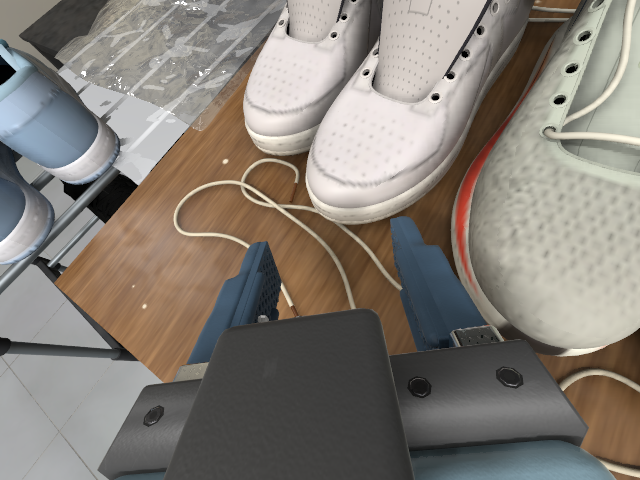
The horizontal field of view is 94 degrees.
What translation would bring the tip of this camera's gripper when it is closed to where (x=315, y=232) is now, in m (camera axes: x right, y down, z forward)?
(-0.010, -0.013, 0.089)

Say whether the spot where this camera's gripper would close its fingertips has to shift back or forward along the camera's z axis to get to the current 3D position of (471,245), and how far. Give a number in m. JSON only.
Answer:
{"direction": "forward", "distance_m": 0.024}

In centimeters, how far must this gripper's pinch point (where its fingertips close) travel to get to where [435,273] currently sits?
6.3

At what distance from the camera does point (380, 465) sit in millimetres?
33

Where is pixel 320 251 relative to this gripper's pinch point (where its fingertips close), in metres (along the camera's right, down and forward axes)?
(-0.006, 0.003, 0.081)

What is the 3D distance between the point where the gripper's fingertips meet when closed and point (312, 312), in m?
0.080

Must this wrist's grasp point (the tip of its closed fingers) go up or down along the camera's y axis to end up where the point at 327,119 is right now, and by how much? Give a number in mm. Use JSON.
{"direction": "up", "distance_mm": 97}

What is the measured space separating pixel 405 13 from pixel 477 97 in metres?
0.085

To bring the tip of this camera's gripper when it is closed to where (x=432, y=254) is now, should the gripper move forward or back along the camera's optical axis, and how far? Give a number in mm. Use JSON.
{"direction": "back", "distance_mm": 44}

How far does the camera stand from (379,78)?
21.6cm

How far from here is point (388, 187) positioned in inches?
8.03

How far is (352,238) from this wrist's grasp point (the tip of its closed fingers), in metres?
0.083

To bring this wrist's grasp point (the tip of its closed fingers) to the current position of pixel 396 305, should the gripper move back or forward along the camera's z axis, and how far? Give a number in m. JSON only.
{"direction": "forward", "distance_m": 0.054}

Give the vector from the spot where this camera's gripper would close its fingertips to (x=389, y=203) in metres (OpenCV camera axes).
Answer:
(0.043, -0.033, 0.056)

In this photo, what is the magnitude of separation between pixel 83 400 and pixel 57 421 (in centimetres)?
10.9

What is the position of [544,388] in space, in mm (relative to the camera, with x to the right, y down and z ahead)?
(43, 28, 57)

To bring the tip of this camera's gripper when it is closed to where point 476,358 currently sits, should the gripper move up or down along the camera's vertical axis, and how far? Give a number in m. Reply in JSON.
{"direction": "down", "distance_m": 0.019}

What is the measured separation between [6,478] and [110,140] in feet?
4.828

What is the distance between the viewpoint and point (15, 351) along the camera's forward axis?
311 millimetres

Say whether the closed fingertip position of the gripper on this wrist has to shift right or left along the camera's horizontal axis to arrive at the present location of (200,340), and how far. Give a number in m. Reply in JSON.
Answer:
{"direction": "left", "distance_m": 0.047}
